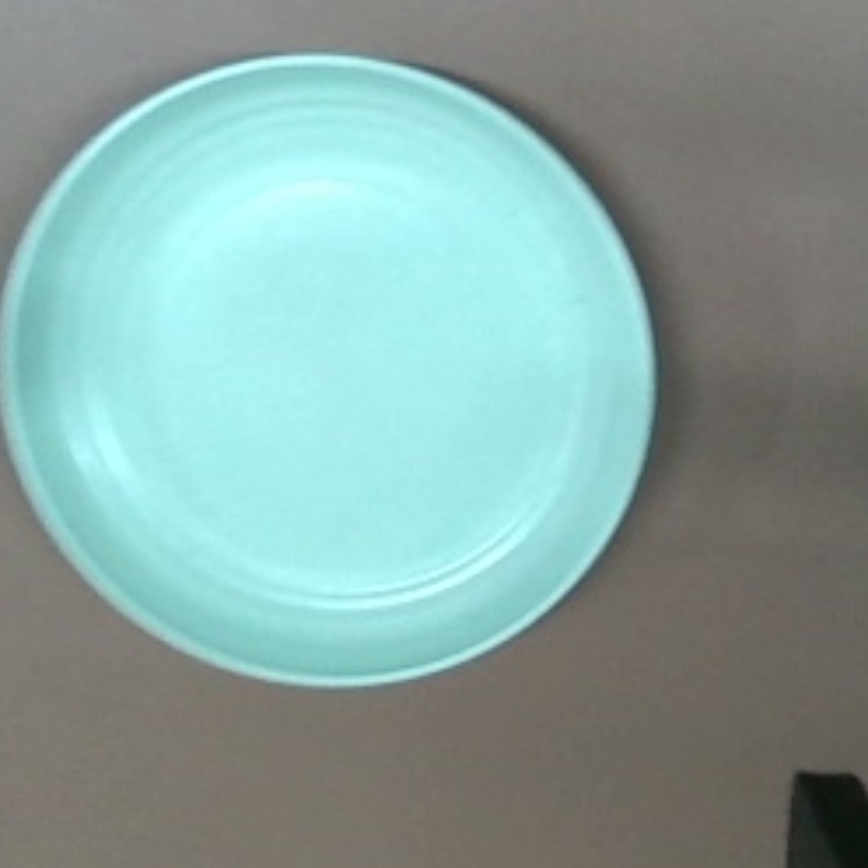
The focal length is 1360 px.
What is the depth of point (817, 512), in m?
0.439
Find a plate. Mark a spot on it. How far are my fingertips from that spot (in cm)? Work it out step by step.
Where the fingertips would meet: pixel (391, 846), depth ~ 16.4 cm
Plate: pixel (330, 334), depth ~ 42.7 cm
Forward = object depth - fingertip depth = 42.7 - 16.4 = 26.3 cm
Right of the fingertips ~ -3.6 cm
Down from the fingertips ~ -6.2 cm
Total distance = sqrt(forward**2 + right**2 + down**2) = sqrt(26.3**2 + (-3.6)**2 + (-6.2)**2) = 27.3 cm
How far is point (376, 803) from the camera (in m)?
0.471
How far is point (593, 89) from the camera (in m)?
0.411
